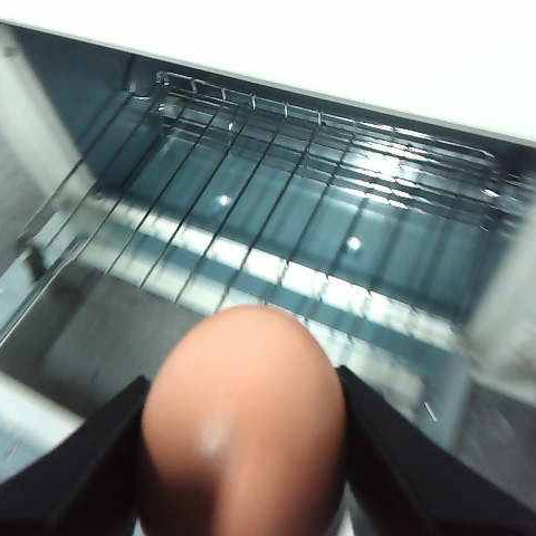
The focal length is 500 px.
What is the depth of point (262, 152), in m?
0.390
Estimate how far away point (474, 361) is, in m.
0.269
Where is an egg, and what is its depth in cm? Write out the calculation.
Position in the image: (243, 423)
Endpoints: (142, 420), (344, 420)
Span in the image = 344 - 142 = 202 px
Physical span ~ 3.9 cm
Depth = focal length * physical span / span in the image = 500 * 3.9 / 202 = 9.7 cm
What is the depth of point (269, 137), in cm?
38.9
